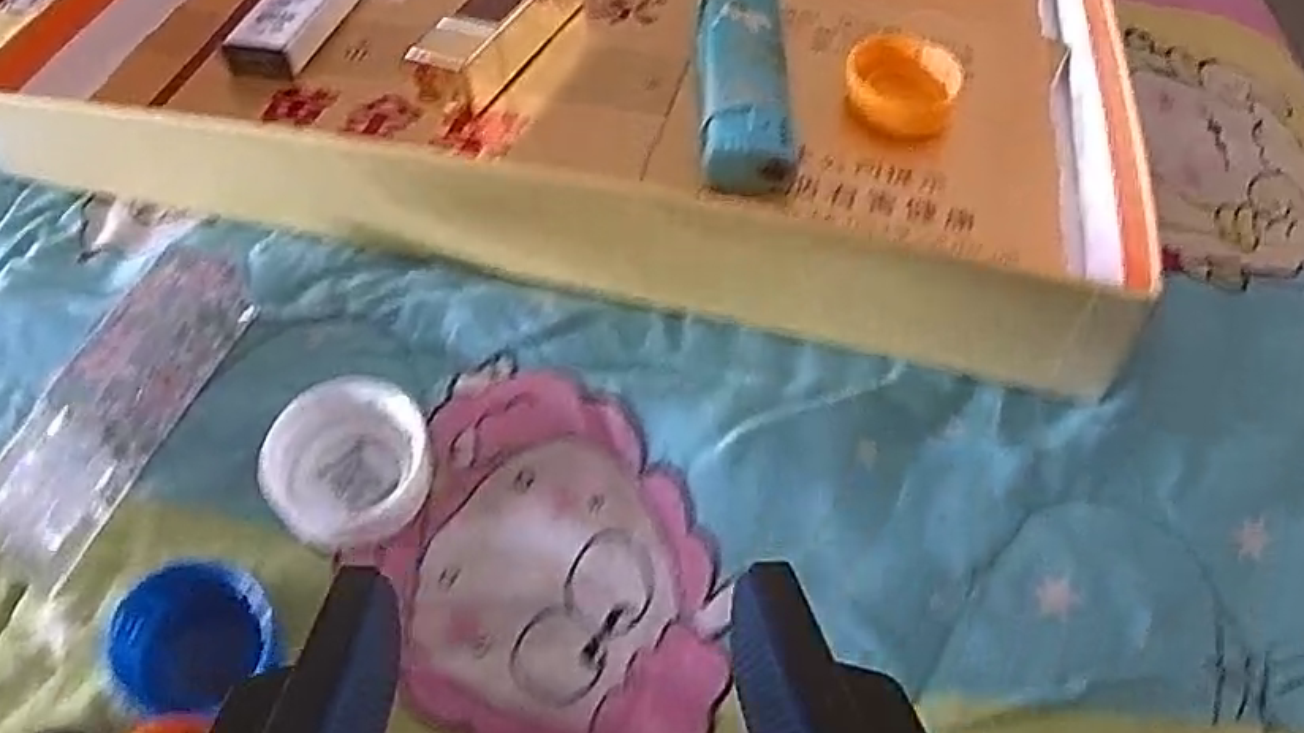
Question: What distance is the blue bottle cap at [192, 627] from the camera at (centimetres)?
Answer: 15.6 centimetres.

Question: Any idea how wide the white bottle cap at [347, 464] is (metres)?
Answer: 0.032 metres.

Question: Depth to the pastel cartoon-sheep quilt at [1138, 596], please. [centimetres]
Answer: 15.4 centimetres.

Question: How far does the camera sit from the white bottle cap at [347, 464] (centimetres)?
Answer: 17.8 centimetres.

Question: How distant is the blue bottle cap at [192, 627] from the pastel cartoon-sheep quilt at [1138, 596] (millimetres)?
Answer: 171 millimetres.

